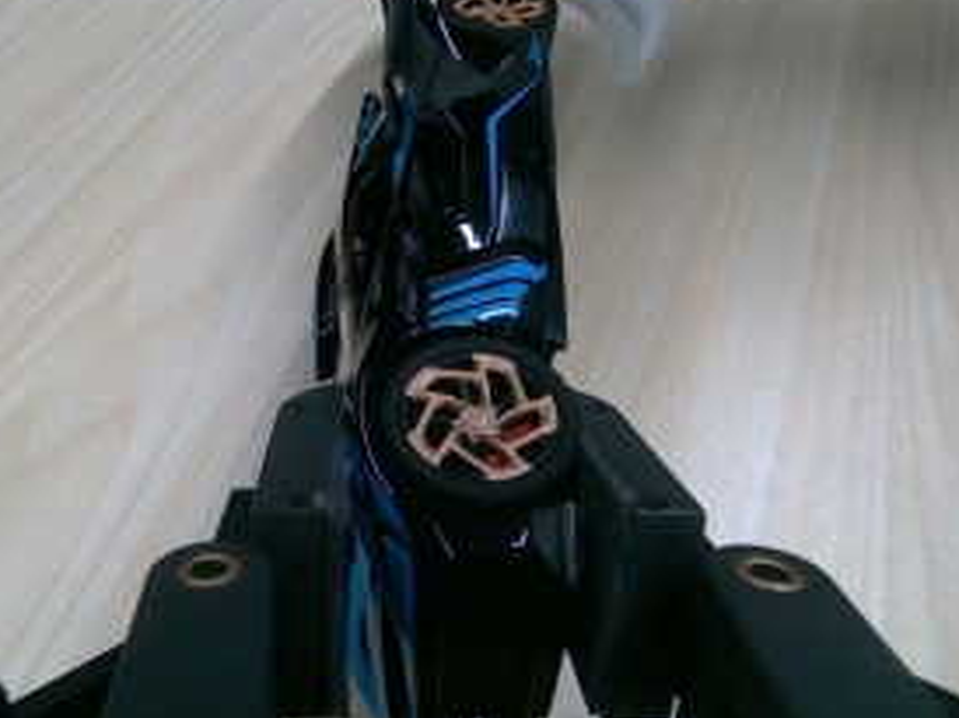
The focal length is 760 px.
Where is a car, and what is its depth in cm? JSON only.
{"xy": [439, 299], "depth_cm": 8.7}
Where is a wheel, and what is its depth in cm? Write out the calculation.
Position in the image: (474, 404)
Edge pixels: (376, 423), (575, 423)
Apparent span = 575 − 376 = 199 px
Real span ≈ 2.1 cm
Depth = focal length × real span / apparent span = 760 × 2.1 / 199 = 8.0 cm
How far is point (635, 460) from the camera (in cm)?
7.7
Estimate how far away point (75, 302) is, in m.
0.183
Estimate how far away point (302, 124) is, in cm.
21.7
